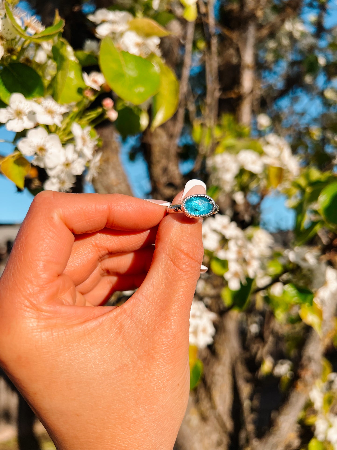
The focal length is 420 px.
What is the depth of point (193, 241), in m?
0.17
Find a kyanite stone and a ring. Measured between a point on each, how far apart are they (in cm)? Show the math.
Kyanite stone: pixel (198, 205), depth ≈ 17.2 cm
Ring: pixel (195, 206), depth ≈ 17.2 cm
Gap across the image ≈ 0.1 cm
Depth gap = 17.2 − 17.2 = 0.0 cm
Total distance = √(gap across the image² + depth gap²) = √(0.1² + 0.0²) = 0.1 cm
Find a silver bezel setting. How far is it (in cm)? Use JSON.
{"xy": [199, 215], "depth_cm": 17.2}
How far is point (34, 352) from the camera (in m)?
0.14
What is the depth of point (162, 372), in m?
0.16
